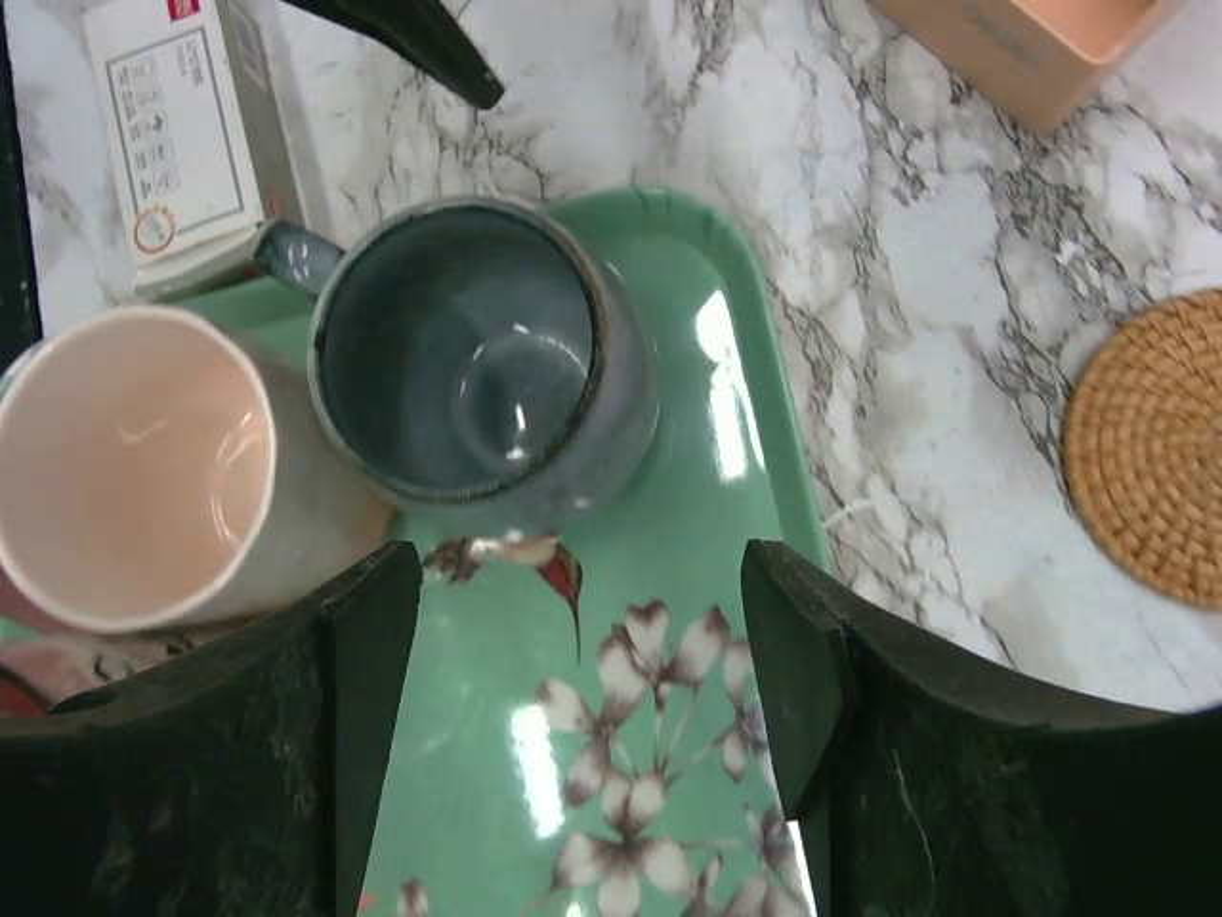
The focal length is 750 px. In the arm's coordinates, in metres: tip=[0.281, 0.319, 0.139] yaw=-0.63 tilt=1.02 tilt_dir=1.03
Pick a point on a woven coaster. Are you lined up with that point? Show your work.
Woven coaster: pixel (1142, 419)
Where the gripper would land if lowered vertically: (633, 557)
Error right in the image ≈ 0.171 m
Error up in the image ≈ 0.044 m
Image right, in the arm's axes = (cos(yaw), sin(yaw)) = (cos(-0.63), sin(-0.63)) = (0.808, -0.589)
Image up, in the arm's axes = (-sin(yaw), cos(yaw)) = (0.589, 0.808)
Move = error right · image right + error up · image up = 0.171 · (0.808, -0.589) + 0.044 · (0.589, 0.808) = (0.164, -0.065) m
New position = tip + move = (0.281, 0.319) + (0.164, -0.065) = (0.445, 0.254) m
Length of the move = √(0.164² + (-0.065)²) = 0.176 m
Lined up (within 0.02 m)? 0.176 ≥ 0.02, so no
